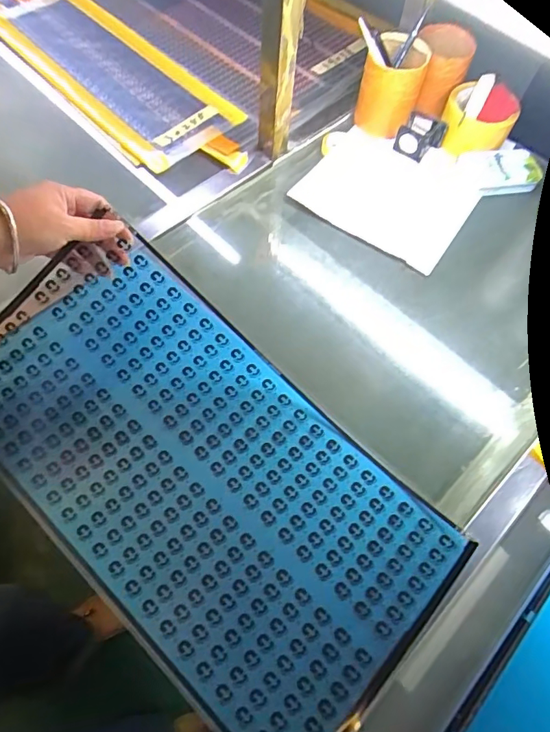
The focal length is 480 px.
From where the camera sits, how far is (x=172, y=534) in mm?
441

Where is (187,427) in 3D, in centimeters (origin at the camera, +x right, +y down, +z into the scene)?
(-9.0, 6.3, 48.7)

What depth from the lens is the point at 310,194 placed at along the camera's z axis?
667mm

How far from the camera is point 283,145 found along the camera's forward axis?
2.200ft

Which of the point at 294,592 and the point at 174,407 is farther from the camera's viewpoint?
the point at 174,407

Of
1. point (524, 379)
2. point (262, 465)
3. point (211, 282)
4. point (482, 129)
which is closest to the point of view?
point (262, 465)

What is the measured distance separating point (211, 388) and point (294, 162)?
0.377 metres

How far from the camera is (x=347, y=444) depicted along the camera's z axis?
49.1cm

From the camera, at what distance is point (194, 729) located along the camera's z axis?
95.7cm

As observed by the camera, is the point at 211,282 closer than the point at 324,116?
Yes

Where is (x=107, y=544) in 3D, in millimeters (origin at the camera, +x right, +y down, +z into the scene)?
(-152, 163, 434)

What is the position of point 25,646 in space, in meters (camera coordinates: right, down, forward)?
(-0.389, 0.438, 0.743)

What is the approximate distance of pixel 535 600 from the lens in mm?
426

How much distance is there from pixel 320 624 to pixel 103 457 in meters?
0.255

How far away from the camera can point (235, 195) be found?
65.8cm

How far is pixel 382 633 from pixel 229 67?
32.54 inches

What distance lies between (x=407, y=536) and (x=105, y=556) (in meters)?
0.278

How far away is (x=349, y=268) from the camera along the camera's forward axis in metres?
0.600

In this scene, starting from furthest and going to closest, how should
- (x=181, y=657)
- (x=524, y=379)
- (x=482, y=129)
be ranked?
1. (x=482, y=129)
2. (x=524, y=379)
3. (x=181, y=657)

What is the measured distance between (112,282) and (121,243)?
0.131 ft

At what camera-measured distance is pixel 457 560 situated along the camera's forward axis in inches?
17.05

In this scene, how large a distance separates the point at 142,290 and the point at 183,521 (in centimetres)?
23.5

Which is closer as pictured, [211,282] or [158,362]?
[158,362]
